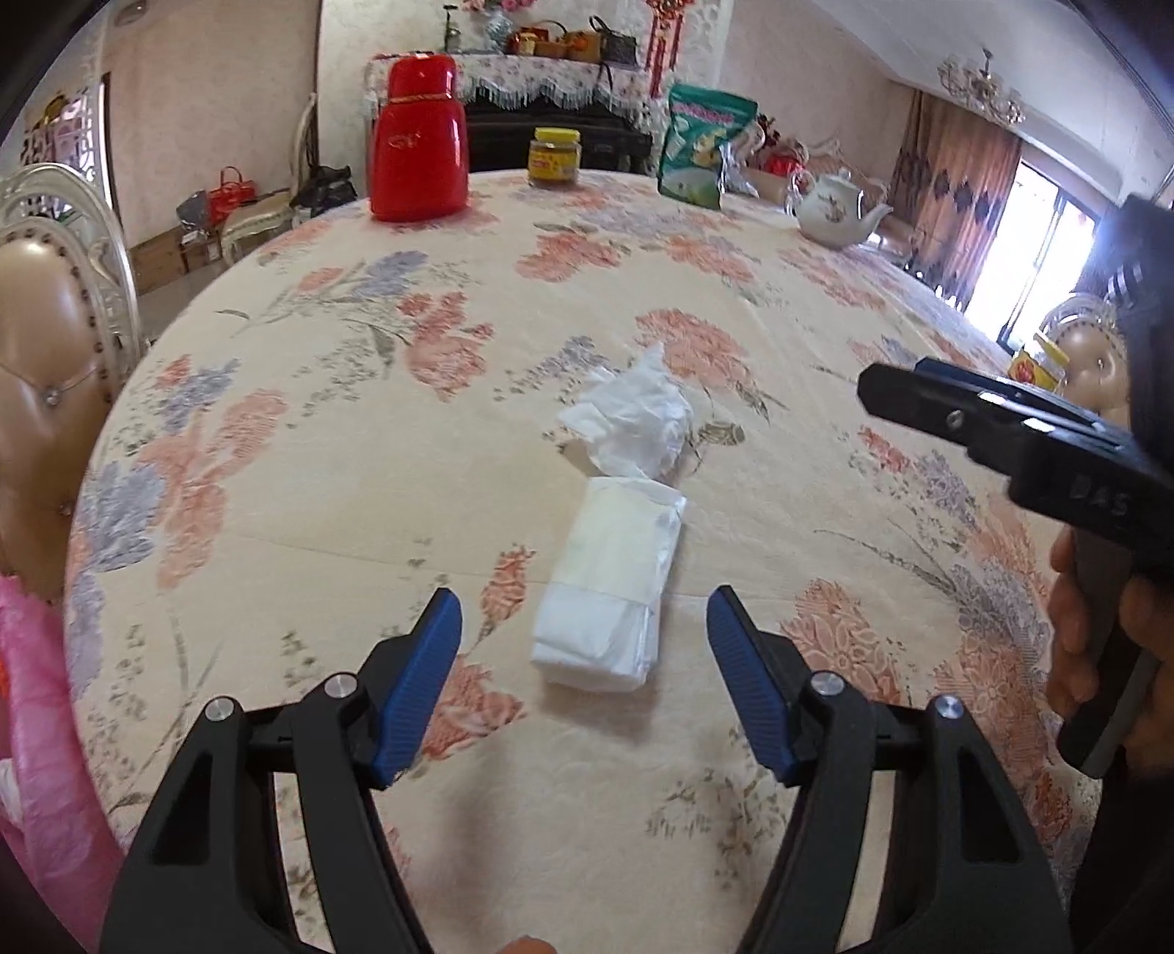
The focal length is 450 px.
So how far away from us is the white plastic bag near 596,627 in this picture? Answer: About 138 mm
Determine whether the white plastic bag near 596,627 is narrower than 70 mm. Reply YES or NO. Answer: YES
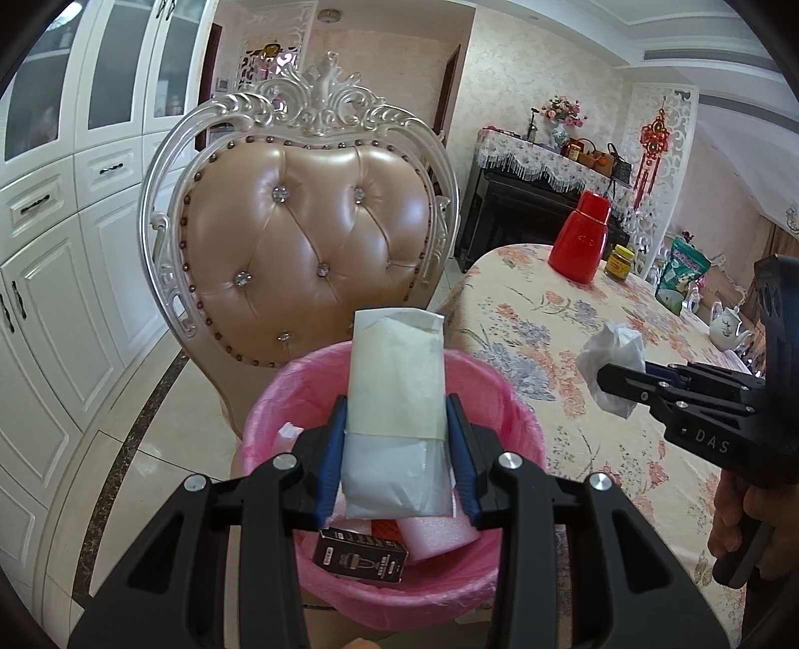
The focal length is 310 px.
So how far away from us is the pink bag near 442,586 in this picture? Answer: About 142 mm
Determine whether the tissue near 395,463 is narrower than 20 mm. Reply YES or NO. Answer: NO
